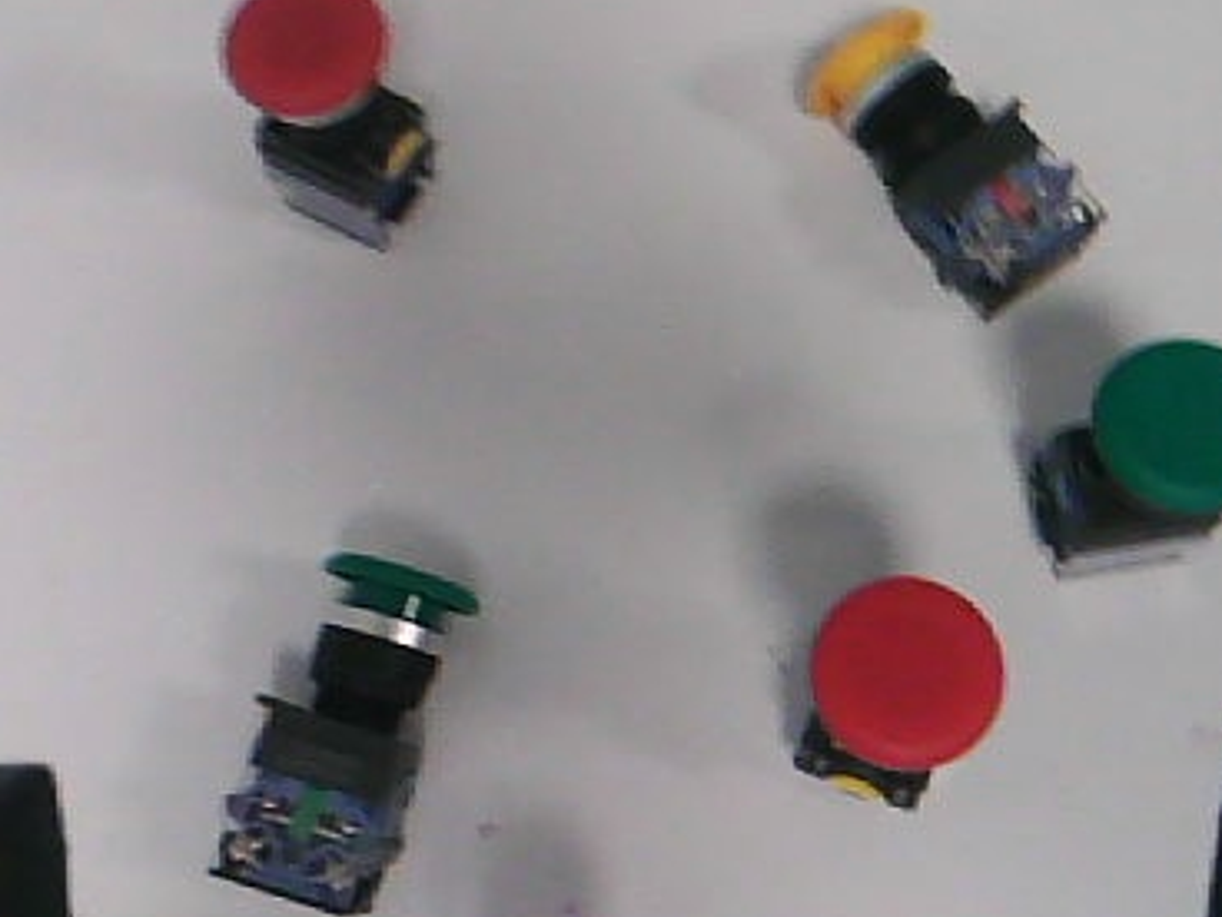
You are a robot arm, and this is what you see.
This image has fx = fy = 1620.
(1) Looking at the picture, what's the actual width of the red cap @ (904, 656) (millimeters)? Answer in JSON.
Solution: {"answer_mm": 38}
